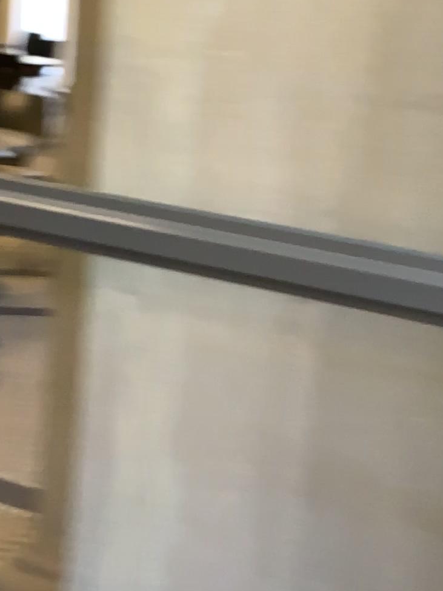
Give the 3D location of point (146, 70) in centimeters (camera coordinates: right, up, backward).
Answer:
(-13, 38, -164)

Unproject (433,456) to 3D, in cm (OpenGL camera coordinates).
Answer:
(34, -26, -162)

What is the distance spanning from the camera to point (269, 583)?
5.90 ft

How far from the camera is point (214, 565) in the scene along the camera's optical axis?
1833 mm

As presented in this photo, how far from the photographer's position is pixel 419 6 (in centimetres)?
145

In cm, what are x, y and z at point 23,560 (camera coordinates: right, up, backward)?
(-43, -57, -222)

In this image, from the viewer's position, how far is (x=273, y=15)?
153cm

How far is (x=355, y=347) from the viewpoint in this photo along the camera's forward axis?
5.32 feet

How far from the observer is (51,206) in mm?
1309

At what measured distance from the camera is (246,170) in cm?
162

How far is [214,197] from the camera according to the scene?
165 cm

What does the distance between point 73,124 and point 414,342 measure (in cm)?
85

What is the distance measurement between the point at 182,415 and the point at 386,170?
0.59 meters

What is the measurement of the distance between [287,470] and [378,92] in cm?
67

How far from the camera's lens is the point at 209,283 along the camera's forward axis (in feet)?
5.54
